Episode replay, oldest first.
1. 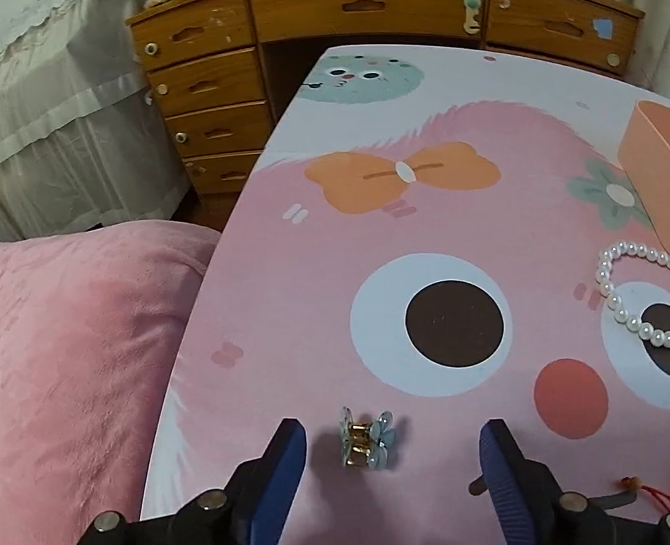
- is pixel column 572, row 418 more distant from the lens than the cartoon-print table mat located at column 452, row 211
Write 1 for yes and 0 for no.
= 0
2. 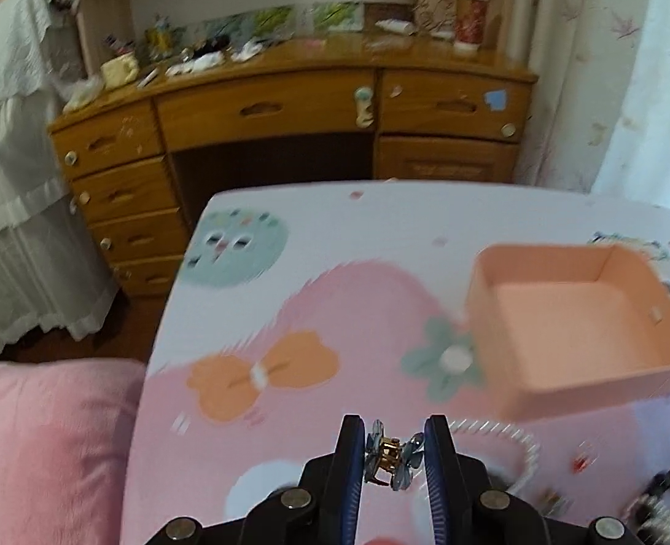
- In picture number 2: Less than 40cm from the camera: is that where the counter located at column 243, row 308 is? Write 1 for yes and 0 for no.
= 1
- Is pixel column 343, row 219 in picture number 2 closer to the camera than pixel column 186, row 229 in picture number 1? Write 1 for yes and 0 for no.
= 1
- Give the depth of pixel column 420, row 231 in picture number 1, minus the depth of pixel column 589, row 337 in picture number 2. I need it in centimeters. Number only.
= -7.0
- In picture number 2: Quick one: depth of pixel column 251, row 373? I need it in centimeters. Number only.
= 25.6
